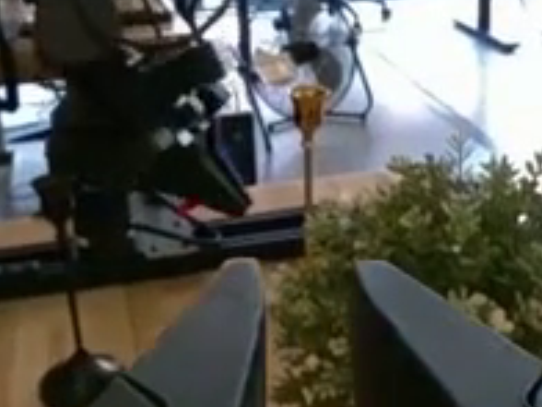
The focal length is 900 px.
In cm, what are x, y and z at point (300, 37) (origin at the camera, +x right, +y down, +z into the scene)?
(12.9, -76.7, 413.1)

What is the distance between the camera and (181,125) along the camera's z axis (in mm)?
686

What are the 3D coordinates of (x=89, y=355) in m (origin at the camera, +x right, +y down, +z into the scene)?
(-0.139, 0.116, 0.692)

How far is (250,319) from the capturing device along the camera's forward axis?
0.291 feet

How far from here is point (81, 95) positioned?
0.663 metres

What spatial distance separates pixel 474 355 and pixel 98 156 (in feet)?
2.080

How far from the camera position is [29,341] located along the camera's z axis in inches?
29.64

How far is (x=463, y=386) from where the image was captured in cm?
7.7

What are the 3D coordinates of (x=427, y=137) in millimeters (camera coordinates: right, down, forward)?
(632, -274, 3694)

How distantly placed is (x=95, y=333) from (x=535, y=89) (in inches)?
149.19

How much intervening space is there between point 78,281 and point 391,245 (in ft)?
1.457

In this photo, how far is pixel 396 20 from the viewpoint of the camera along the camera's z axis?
4946 mm

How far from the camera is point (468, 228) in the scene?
44.9 centimetres

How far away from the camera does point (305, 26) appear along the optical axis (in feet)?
13.622

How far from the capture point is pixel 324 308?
48.5cm

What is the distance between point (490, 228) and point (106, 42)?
290mm
